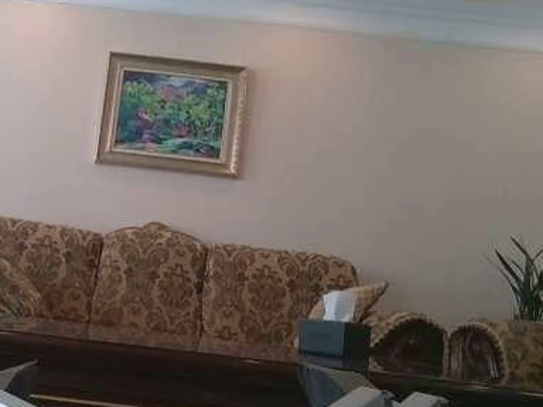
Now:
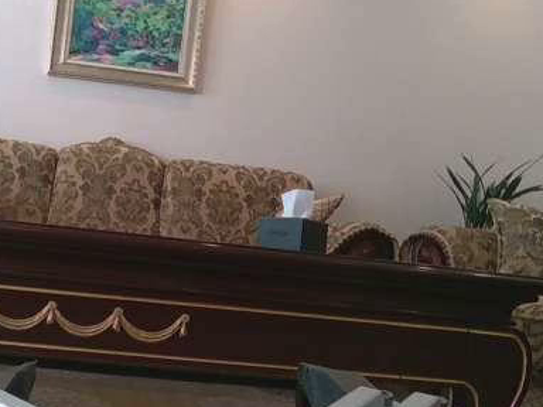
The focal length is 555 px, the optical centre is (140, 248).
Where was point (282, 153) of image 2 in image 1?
[324, 236]
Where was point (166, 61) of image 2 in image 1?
[207, 148]
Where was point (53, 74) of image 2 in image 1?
[99, 162]
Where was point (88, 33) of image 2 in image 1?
[133, 123]
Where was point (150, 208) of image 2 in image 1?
[193, 292]
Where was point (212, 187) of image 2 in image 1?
[255, 271]
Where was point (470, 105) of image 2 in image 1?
[516, 187]
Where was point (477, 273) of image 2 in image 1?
[526, 392]
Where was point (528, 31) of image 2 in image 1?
out of view
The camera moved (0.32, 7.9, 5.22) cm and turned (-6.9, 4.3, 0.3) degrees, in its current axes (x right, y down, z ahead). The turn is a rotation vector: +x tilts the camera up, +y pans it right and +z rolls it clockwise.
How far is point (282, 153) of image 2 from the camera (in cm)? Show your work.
Same point in image 1: (324, 236)
Lens distortion: small
Without the rotation = (324, 236) rotated by (6.9, -4.3, -0.3) degrees = (280, 169)
Parallax in y = 169 - 153 = 16 px
Pixels from centre = 169 - 248 = -79 px
Depth = (focal length * move down - pixels from centre * move ahead) / parallax = (555 * 7.9 - (-79) * 5.22) / 16 = (4384.5 - (-412.38)) / 16 = 4796.88 / 16 = 299.8 cm
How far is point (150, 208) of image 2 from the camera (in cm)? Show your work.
Same point in image 1: (193, 292)
Lens distortion: small
Without the rotation = (193, 292) rotated by (6.9, -4.3, -0.3) degrees = (151, 225)
Parallax in y = 225 - 208 = 17 px
Pixels from centre = 225 - 248 = -23 px
Depth = (focal length * move down - pixels from centre * move ahead) / parallax = (555 * 7.9 - (-23) * 5.22) / 17 = (4384.5 - (-120.06)) / 17 = 4504.56 / 17 = 265.0 cm
